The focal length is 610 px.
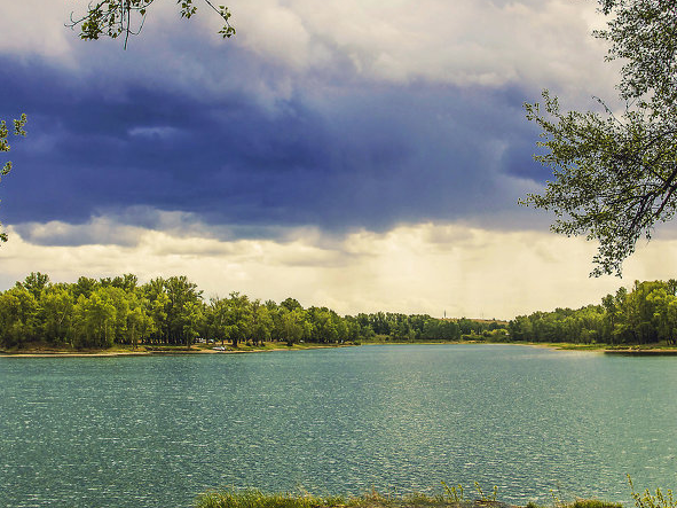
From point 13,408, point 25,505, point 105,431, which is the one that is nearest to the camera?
point 25,505

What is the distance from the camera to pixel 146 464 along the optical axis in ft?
94.0

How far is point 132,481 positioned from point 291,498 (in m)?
12.1

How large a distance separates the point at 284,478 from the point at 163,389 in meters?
44.3

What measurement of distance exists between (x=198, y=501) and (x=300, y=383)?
5603cm

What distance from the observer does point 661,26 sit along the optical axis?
1225 centimetres

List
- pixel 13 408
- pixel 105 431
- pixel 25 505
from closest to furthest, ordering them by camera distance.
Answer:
pixel 25 505
pixel 105 431
pixel 13 408

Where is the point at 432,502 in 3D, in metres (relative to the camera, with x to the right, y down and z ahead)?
(2.28, 5.88, 15.41)

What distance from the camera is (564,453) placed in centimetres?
3028

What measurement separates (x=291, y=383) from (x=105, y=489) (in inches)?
2039

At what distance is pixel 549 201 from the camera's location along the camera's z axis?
1340 cm

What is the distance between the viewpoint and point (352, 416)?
45.1 meters

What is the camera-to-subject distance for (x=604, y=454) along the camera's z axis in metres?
30.1

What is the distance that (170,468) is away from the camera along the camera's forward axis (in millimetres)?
27837

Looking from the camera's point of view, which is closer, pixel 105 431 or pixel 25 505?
pixel 25 505

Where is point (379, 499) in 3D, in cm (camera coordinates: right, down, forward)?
(104, 593, 1577)

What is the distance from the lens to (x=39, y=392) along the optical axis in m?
62.0

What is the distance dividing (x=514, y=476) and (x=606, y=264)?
14.8 meters

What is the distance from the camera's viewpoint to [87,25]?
6064 mm

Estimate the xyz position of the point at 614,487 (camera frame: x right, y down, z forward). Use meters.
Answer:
(10.22, 8.47, 23.44)

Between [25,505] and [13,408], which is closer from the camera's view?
[25,505]

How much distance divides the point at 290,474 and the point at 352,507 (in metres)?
12.1
